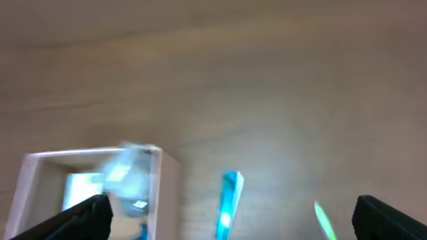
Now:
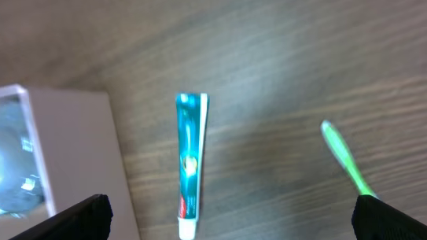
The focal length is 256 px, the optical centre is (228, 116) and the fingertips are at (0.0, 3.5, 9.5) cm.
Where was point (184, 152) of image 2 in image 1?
[223, 209]
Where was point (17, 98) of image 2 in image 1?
[149, 151]
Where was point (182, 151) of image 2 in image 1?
[222, 208]
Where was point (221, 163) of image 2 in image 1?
[246, 224]
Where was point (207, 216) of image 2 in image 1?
out of view
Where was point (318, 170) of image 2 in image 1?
[310, 238]
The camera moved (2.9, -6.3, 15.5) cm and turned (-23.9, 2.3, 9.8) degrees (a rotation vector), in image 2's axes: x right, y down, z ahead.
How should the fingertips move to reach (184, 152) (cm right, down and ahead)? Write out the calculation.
Match in image 1: (223, 209)
Lens distortion: small
Without the rotation = (223, 209) rotated by (23.9, -2.3, -9.8) degrees = (219, 99)
Shift in y = 99 - 152 = -53 px
Pixels from centre = 99 - 116 = -17 px
Depth = (focal length * move down - pixels from centre * move ahead) / shift = (256 * (-6.3) - (-17) * 15.5) / (-53) = (-1612.8 - (-263.5)) / (-53) = -1349.3 / (-53) = 25.5 cm
Right of the camera = (x - centre x) * depth / focal length = (184 - 228) * 25.5 / 256 = -4.4 cm
Down from the camera = (y - centre y) * depth / focal length = (152 - 116) * 25.5 / 256 = 3.6 cm
From the fingertips = (right, down, depth) - fingertips = (-4.4, 3.6, 25.5) - (0.0, 3.5, 9.5) = (-4.4, 0.1, 16.0) cm
Between the fingers? no
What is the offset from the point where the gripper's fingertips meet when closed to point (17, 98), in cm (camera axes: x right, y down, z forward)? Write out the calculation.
Match in image 1: (149, 151)
Lens distortion: small
Without the rotation = (149, 151) rotated by (23.9, -2.3, -9.8) degrees = (134, 57)
Shift in x = 134 - 17 = 117 px
Pixels from centre = 134 - 228 = -94 px
Depth = (focal length * move right - pixels from centre * move ahead) / shift = (256 * 2.9 - (-94) * 15.5) / 117 = (742.4 - (-1457)) / 117 = 2199.4 / 117 = 18.8 cm
Right of the camera ≈ -15.7 cm
Down from the camera ≈ -1.4 cm
From the fingertips = (right, down, depth) - fingertips = (-15.7, -1.4, 18.8) - (0.0, 3.5, 9.5) = (-15.7, -4.9, 9.3) cm
Between the fingers? no
